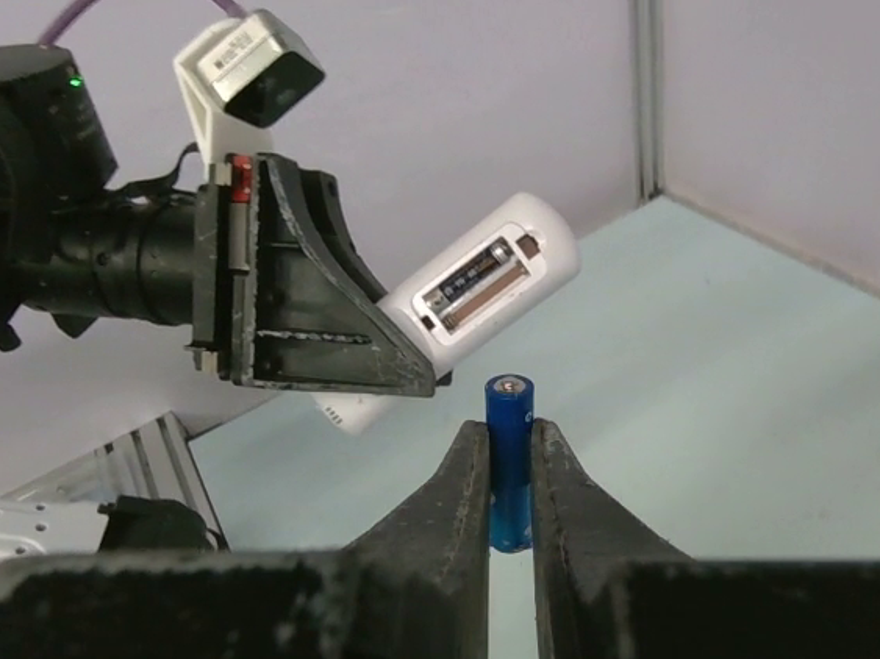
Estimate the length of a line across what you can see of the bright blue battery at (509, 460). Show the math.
Physical size: about 3.9 cm
Endpoints: (509, 374), (509, 553)
Size in pixels = 553 - 374 = 179 px
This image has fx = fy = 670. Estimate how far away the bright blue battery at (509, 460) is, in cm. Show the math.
Distance = focal length * physical size / size in pixels = 670 * 3.9 / 179 = 14.6 cm
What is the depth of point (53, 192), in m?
0.28
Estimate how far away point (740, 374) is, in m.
0.69
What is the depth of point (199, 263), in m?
0.28
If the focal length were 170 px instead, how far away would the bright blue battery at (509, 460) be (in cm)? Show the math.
Distance = focal length * physical size / size in pixels = 170 * 3.9 / 179 = 3.7 cm
